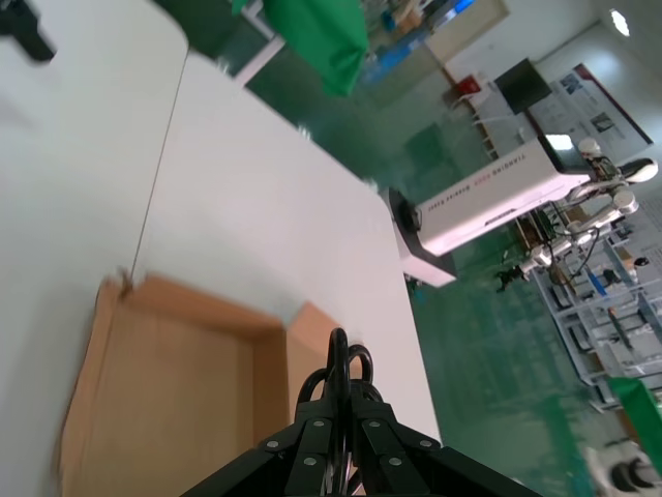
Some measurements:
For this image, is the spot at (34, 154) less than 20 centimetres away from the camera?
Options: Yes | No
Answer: No
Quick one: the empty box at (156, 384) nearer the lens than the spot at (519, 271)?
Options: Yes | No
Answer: Yes
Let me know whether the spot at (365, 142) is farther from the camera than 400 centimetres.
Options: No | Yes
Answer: No
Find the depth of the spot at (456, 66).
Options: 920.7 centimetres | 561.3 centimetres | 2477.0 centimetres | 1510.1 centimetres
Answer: 561.3 centimetres
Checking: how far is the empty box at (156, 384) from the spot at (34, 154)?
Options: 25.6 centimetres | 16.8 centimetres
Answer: 25.6 centimetres
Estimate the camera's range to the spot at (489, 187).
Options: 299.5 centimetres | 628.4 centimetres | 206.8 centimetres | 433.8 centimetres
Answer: 206.8 centimetres
